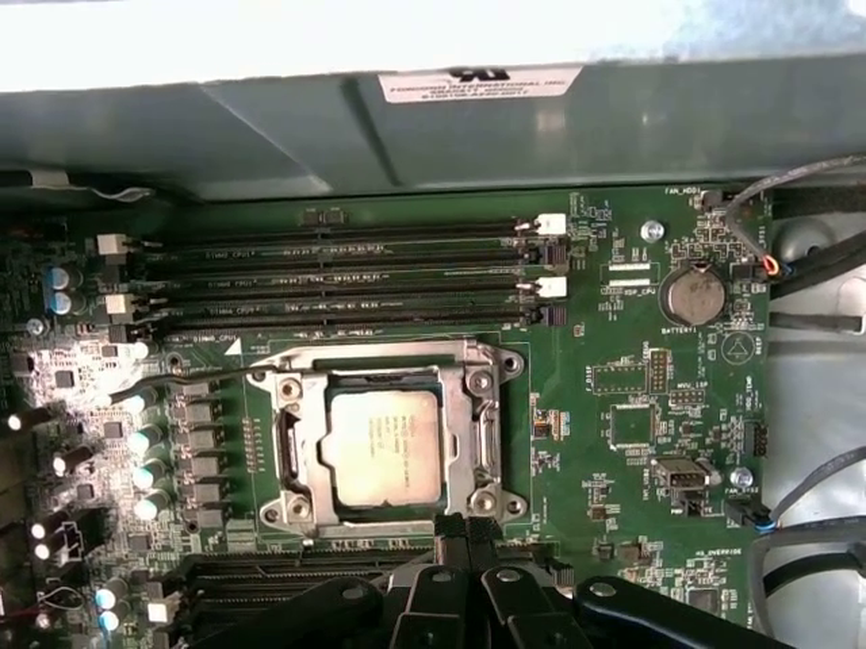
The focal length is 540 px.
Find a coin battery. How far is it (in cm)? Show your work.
Pixel: (694, 291)
Edge pixels: (658, 294), (727, 294)
Apparent span = 727 - 658 = 69 px
True span ~ 2.4 cm
Distance from the camera = focal length * true span / apparent span = 540 * 2.4 / 69 = 18.8 cm
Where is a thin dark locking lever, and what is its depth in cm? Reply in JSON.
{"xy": [203, 376], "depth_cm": 19.5}
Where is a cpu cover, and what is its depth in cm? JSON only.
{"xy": [302, 457], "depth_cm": 19.6}
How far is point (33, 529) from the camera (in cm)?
19.7
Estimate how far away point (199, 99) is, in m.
0.097
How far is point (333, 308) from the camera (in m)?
0.196
